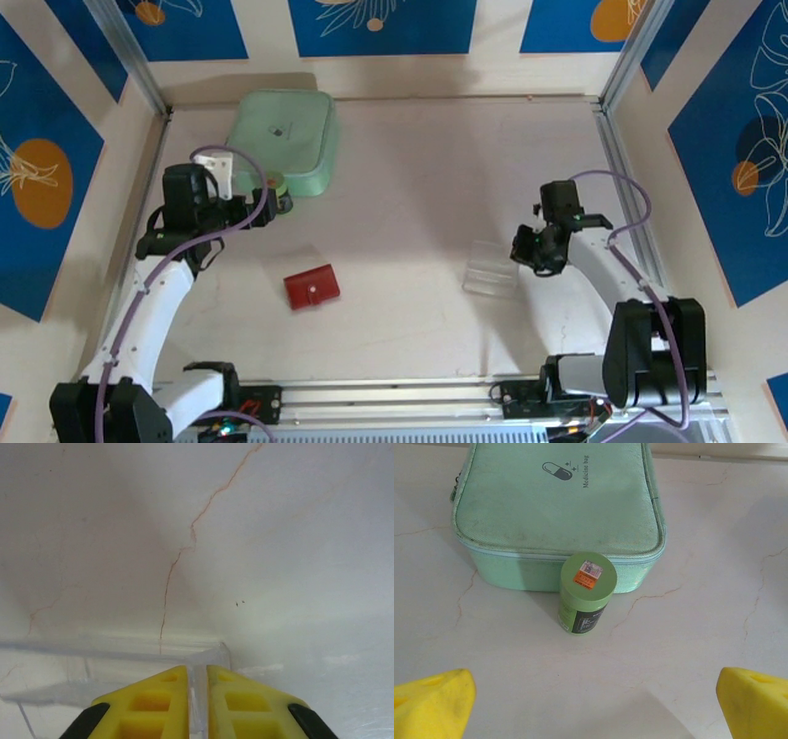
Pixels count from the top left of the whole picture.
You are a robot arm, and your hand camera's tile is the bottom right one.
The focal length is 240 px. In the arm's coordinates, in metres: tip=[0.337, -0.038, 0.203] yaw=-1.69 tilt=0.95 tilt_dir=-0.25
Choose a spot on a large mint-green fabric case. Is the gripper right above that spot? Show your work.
Large mint-green fabric case: at (560, 510)
Spot straight below the gripper: (566, 705)
Offset right in the picture: about -0.019 m
Offset up in the picture: about 0.178 m
Picture right, in the arm's axes = (cos(yaw), sin(yaw)) = (cos(-1.69), sin(-1.69)) = (-0.119, -0.993)
Picture up, in the arm's axes = (-sin(yaw), cos(yaw)) = (0.993, -0.119)
Move = offset right * picture right + offset up * picture up = -0.019 * (-0.119, -0.993) + 0.178 * (0.993, -0.119) = (0.179, -0.002) m
Goal = tip + move = (0.337, -0.038) + (0.179, -0.002) = (0.516, -0.040) m
Distance to move = sqrt(0.179^2 + (-0.002)^2) = 0.179 m
Lined up (within 0.02 m)? 0.179 >= 0.02, so no
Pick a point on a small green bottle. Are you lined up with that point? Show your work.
Small green bottle: at (587, 593)
Spot straight below the gripper: (566, 705)
Offset right in the picture: about 0.008 m
Offset up in the picture: about 0.079 m
Picture right, in the arm's axes = (cos(yaw), sin(yaw)) = (cos(-1.69), sin(-1.69)) = (-0.119, -0.993)
Picture up, in the arm's axes = (-sin(yaw), cos(yaw)) = (0.993, -0.119)
Move = offset right * picture right + offset up * picture up = 0.008 * (-0.119, -0.993) + 0.079 * (0.993, -0.119) = (0.077, -0.017) m
Goal = tip + move = (0.337, -0.038) + (0.077, -0.017) = (0.414, -0.055) m
Distance to move = sqrt(0.077^2 + (-0.017)^2) = 0.079 m
Lined up (within 0.02 m)? 0.079 >= 0.02, so no
